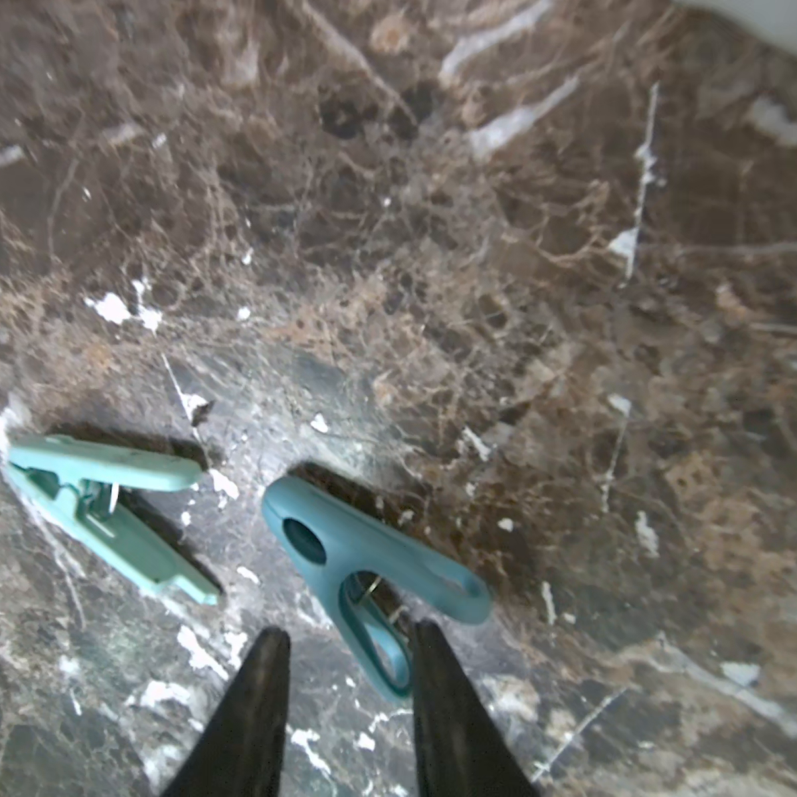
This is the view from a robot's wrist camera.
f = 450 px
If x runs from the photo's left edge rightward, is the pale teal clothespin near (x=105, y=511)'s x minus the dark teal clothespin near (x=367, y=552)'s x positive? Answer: no
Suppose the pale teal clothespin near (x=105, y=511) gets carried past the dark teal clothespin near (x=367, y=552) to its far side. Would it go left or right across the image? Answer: right
